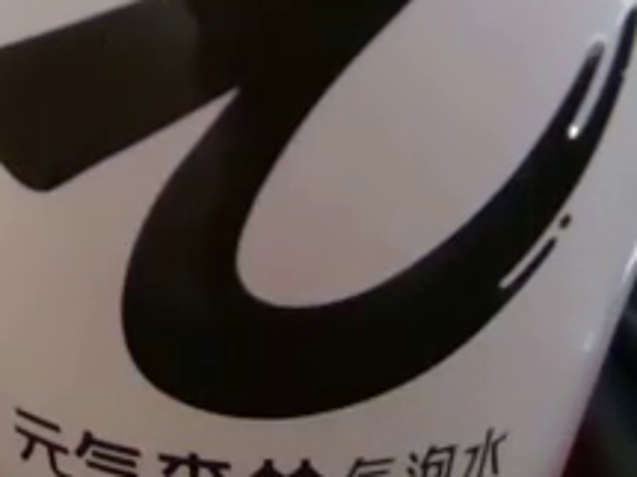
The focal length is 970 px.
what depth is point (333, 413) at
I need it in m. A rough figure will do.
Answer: 0.07 m
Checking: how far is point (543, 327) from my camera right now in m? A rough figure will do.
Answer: 0.07 m
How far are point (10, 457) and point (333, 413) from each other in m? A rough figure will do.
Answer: 0.03 m
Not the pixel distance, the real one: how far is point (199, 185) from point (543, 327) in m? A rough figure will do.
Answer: 0.03 m
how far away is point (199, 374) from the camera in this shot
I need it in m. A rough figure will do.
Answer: 0.07 m
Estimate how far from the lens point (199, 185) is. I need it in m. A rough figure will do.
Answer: 0.06 m
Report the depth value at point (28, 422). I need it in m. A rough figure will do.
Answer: 0.07 m
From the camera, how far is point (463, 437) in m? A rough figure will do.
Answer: 0.08 m
